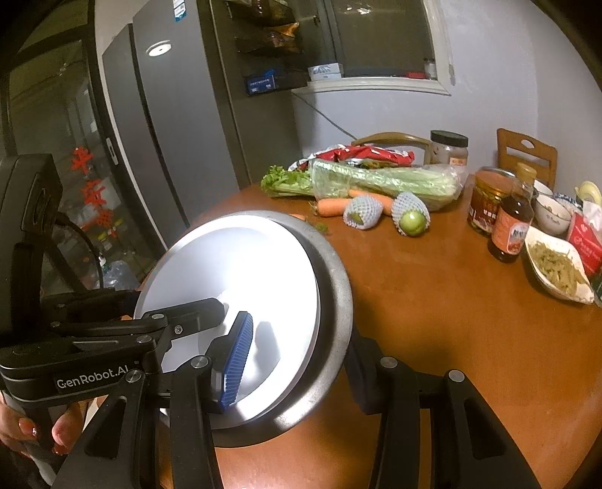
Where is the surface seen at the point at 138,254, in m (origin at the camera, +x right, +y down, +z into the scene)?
(-1.246, -0.024, 1.514)

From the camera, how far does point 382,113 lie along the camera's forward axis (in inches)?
41.81

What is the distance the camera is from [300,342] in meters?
0.080

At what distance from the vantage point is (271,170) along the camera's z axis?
1.582 ft

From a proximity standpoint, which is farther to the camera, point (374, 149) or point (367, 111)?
point (367, 111)

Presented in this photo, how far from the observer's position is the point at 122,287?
1119 mm

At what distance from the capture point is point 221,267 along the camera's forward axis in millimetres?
142

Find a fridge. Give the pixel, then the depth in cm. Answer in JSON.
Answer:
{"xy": [162, 131], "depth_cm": 86.4}

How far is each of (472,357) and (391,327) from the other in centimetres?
10.3

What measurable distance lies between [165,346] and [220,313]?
5.1 centimetres

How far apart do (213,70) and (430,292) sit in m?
0.949

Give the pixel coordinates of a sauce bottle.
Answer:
[511, 225]

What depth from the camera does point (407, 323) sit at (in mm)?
230

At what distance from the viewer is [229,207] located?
20.91 inches

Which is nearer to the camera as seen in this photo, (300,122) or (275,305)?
(275,305)

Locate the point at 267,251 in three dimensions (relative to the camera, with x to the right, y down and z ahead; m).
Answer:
(-0.016, -0.003, 0.124)

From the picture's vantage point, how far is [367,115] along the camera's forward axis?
1101 millimetres

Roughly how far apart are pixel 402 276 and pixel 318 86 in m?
1.282

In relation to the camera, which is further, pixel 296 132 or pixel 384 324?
pixel 296 132

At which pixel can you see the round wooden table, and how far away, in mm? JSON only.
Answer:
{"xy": [432, 301], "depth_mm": 244}
